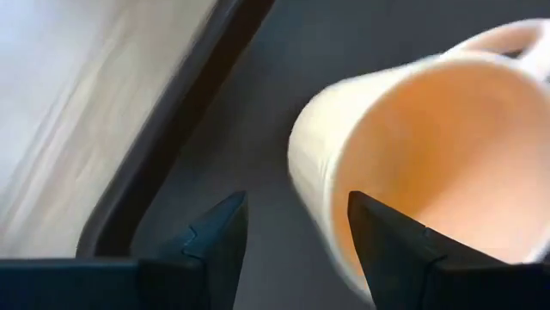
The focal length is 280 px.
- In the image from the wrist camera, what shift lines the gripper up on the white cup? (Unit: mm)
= right: 72, then up: 6
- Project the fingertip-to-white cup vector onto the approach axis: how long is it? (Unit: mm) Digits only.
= 20
